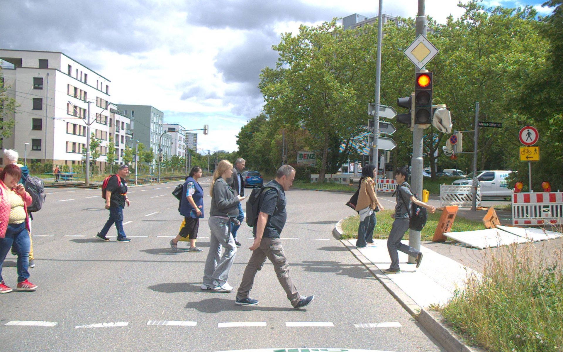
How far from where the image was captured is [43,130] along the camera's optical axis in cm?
7001

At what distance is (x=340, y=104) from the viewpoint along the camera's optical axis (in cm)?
4083

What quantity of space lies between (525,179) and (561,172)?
1531 millimetres

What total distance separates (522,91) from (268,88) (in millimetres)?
27026

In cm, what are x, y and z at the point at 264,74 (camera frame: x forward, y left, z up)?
(4356, 195, 861)

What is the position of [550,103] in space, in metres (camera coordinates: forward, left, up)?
(15.54, -8.69, 2.19)

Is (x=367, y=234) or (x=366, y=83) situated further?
(x=366, y=83)

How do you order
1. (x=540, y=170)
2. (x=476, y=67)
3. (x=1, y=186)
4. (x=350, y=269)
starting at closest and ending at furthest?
1. (x=1, y=186)
2. (x=350, y=269)
3. (x=540, y=170)
4. (x=476, y=67)

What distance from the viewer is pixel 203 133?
173 ft

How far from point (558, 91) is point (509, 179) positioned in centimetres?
572

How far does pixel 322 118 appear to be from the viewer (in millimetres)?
47587

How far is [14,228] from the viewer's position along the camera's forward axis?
588cm

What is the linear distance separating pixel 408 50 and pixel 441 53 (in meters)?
0.53

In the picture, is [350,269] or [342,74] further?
[342,74]

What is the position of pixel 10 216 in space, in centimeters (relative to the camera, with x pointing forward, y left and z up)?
(580, 338, -50)

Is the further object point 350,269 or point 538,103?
point 538,103

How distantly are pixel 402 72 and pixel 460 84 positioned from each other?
16.8 ft

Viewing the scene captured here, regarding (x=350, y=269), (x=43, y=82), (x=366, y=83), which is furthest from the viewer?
(x=43, y=82)

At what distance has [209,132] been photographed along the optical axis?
53.1 m

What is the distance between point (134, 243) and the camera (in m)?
9.96

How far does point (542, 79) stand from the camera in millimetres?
15764

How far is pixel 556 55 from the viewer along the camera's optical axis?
52.8 ft

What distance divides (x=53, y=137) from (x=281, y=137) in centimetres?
3506
